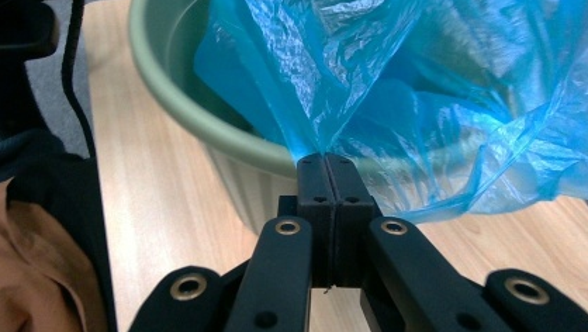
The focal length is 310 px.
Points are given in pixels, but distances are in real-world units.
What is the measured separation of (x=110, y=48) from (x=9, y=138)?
0.19 meters

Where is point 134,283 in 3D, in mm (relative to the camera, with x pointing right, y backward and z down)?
(-143, -271, 105)

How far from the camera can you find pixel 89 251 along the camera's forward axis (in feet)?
0.97

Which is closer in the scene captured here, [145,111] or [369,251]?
[369,251]

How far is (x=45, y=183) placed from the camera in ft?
1.02

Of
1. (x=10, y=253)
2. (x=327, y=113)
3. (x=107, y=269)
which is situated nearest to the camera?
(x=327, y=113)

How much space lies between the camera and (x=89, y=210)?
30.5cm

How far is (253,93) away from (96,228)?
255 millimetres

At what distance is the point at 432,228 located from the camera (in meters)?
0.32

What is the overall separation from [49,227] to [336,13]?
0.33 m

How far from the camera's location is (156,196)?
314 millimetres

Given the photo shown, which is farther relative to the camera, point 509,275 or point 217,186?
point 217,186

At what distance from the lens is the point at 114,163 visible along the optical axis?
329mm

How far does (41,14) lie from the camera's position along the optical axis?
1.121 ft

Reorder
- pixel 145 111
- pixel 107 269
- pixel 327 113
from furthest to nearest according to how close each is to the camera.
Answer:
pixel 145 111
pixel 107 269
pixel 327 113

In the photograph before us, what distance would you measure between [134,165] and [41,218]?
3.83 inches

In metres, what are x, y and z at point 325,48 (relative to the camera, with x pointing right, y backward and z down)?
(0.014, -0.139, -0.054)

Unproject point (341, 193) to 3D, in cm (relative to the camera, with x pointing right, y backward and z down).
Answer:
(1.3, -8.3, 0.7)

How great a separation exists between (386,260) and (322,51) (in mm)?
104

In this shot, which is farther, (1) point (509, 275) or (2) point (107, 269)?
(2) point (107, 269)

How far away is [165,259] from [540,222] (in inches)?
15.36

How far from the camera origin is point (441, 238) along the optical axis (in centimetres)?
31.3

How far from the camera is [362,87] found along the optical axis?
0.13 meters
